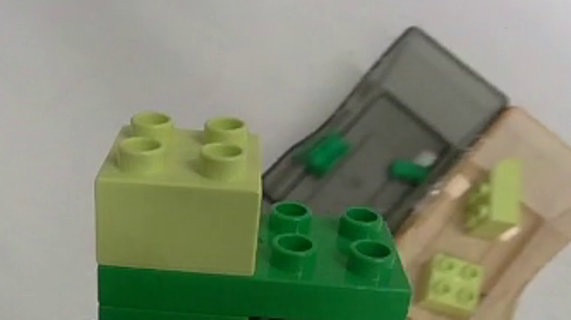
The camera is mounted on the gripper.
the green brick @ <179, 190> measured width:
0.032 meters
